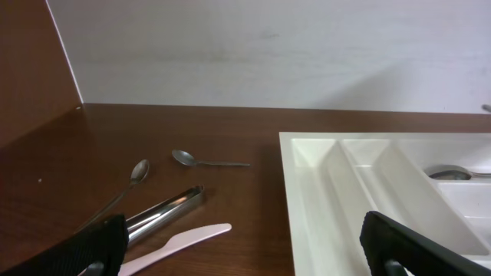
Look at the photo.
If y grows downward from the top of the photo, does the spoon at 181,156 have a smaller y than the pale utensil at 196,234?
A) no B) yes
B
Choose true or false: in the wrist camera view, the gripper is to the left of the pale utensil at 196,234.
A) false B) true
A
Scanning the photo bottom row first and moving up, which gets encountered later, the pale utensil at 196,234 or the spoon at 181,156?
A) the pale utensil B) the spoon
B
